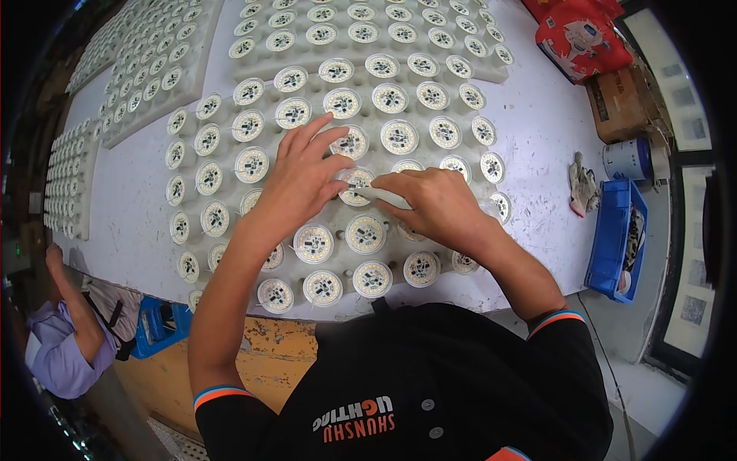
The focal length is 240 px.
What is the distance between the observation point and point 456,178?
0.233m

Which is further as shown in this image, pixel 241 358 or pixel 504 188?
pixel 241 358

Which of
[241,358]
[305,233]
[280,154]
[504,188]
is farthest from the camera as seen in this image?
[241,358]

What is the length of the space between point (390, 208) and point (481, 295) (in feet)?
0.993

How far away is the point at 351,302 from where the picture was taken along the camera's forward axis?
1.312 ft

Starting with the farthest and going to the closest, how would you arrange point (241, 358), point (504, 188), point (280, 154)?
point (241, 358)
point (504, 188)
point (280, 154)

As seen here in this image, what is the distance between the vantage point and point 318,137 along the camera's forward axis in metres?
0.251

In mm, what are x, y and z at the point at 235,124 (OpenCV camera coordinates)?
(-196, -161, 297)

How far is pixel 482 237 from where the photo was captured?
0.718ft

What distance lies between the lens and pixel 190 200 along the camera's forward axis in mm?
333

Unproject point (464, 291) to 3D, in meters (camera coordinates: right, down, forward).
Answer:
(0.194, 0.118, 0.416)

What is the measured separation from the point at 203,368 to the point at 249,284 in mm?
121

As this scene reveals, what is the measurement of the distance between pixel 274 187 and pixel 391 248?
0.653 feet

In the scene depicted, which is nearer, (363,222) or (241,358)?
(363,222)

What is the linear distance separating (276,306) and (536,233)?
1.761 ft

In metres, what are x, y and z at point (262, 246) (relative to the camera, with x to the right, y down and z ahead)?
(-0.105, 0.017, 0.228)

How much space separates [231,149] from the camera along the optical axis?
33.5 centimetres

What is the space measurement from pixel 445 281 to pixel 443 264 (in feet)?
0.200

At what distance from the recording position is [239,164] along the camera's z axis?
30.0cm

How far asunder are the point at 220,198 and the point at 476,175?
43.4 cm

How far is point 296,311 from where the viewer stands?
391 mm

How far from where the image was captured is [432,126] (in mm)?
320
